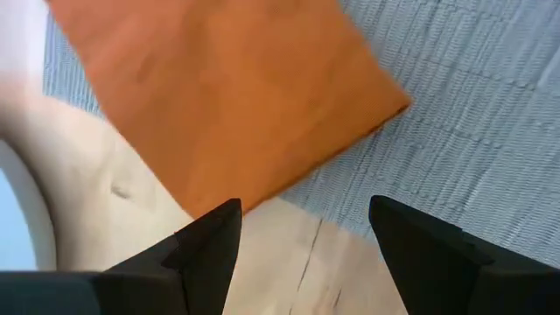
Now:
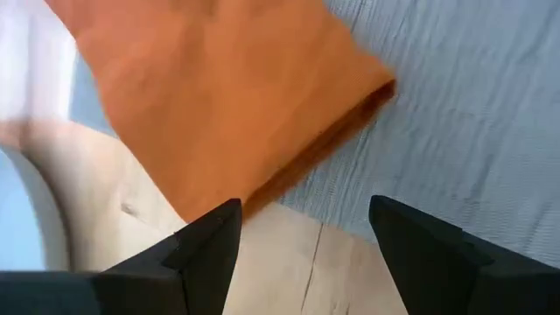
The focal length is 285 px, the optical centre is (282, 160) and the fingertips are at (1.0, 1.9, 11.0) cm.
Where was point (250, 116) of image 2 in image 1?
[261, 118]
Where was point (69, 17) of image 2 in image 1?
out of view
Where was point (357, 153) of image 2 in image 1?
[360, 157]
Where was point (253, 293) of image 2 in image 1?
[250, 278]
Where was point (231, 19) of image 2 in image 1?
[243, 13]
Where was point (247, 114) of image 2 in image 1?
[257, 116]
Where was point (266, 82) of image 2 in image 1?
[279, 86]
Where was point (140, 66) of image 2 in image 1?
[135, 56]
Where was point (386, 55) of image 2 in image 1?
[397, 68]
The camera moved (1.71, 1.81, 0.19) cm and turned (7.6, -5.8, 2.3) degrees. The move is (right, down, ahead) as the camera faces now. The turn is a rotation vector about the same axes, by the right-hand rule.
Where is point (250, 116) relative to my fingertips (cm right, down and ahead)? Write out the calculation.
In image 1: (261, 118)
Lens distortion: small
With the camera's turn undone = (261, 118) rotated by (-7.6, 5.8, -2.3) degrees = (289, 156)
Parallax in y = 156 - 116 = 40 px
Pixels from centre = 156 - 160 = -4 px
Depth = (focal length * move down - pixels from centre * move ahead) / parallax = (285 * 1.81 - (-4) * 0.19) / 40 = (515.85 - (-0.76)) / 40 = 516.61 / 40 = 12.9 cm
Right of the camera = (x - centre x) * depth / focal length = (250 - 282) * 12.9 / 285 = -1.4 cm
Down from the camera = (y - centre y) * depth / focal length = (116 - 160) * 12.9 / 285 = -2.0 cm
From the fingertips = (right, down, depth) - fingertips = (-1.4, -2.0, 12.9) - (1.0, 1.9, 11.0) = (-2.4, -3.9, 1.9) cm
If I closed now, would that point be between the fingertips? no
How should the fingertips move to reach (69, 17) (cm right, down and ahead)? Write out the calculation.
In image 1: out of view, so can't triangulate
Depth by eye: about 20.3 cm
Right of the camera: about -15.4 cm
Down from the camera: about -10.4 cm
From the fingertips = (right, down, depth) - fingertips = (-15.4, -10.4, 20.3) - (1.0, 1.9, 11.0) = (-16.4, -12.3, 9.3) cm
If I closed now, would that point be between the fingertips? no
